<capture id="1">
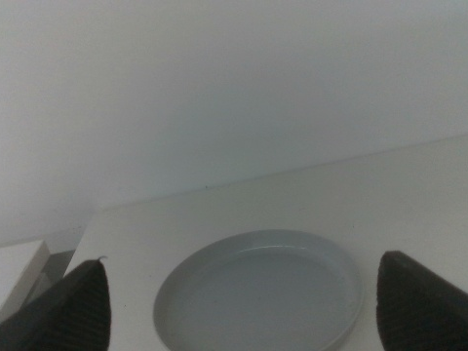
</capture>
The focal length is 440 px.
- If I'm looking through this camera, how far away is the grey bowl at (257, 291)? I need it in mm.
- 418 mm
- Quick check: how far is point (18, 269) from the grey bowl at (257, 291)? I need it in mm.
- 322 mm
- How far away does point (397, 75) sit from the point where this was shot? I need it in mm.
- 613 mm
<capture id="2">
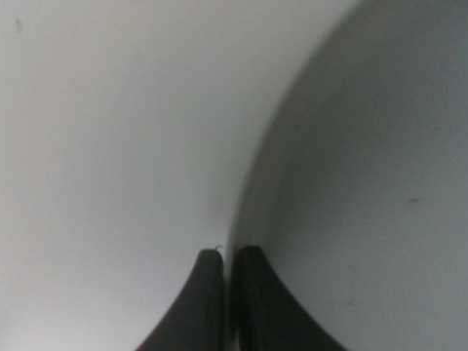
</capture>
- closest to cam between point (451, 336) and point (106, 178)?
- Point (106, 178)
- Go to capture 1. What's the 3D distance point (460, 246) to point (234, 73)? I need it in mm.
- 341 mm
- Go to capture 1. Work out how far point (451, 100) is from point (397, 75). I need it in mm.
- 92 mm
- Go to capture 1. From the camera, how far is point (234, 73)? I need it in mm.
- 593 mm
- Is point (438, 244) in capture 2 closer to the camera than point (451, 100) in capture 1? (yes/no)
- Yes
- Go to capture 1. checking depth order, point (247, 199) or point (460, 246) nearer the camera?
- Point (460, 246)
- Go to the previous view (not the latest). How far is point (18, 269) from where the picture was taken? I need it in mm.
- 553 mm
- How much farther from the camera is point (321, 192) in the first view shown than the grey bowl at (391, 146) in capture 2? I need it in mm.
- 452 mm
